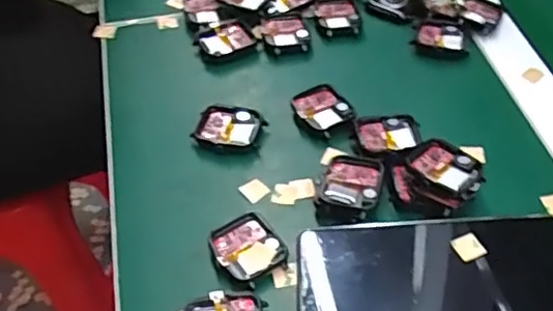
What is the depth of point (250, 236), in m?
0.362
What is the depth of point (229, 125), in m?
0.427
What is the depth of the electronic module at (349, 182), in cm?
39.0
